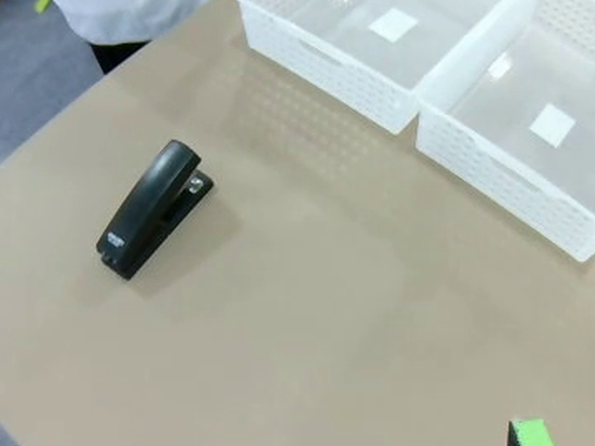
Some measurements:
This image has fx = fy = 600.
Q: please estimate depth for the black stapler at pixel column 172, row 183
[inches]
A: 19.1in
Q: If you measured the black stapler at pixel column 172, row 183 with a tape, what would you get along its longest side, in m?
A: 0.117m
